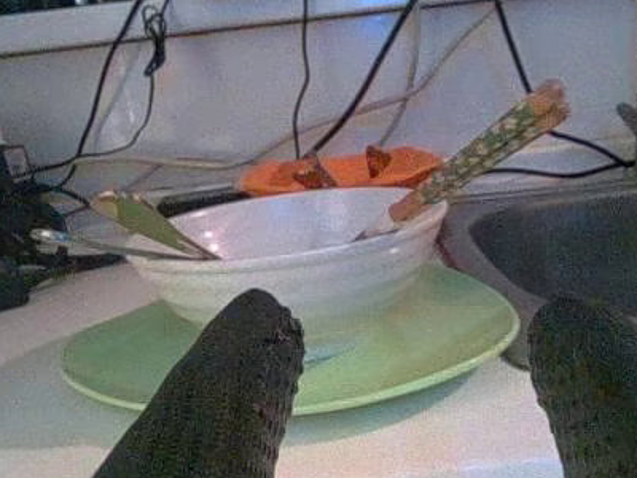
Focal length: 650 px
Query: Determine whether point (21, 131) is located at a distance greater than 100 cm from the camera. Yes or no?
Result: no
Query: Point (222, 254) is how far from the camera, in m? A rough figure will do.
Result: 0.39
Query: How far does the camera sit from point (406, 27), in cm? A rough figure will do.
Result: 69
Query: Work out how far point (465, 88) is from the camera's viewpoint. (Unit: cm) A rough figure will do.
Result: 71
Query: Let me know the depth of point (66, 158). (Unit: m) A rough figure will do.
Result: 0.75
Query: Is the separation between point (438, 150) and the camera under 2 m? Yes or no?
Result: yes
